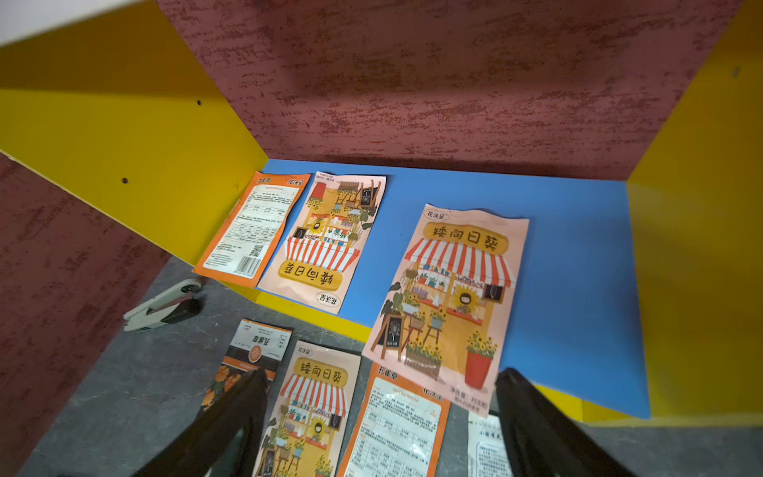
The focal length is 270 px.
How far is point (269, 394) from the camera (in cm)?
39.8
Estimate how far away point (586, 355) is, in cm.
20.5
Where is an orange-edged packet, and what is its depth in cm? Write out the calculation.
Position in the image: (237, 255)
Edges: (223, 280), (280, 174)
Size in pixels = sqrt((280 - 223)**2 + (280 - 174)**2) = 120 px
Physical size ~ 16.9 cm
Distance from the camera = focal length * physical size / size in pixels = 270 * 16.9 / 120 = 38.0 cm
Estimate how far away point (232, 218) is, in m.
0.40
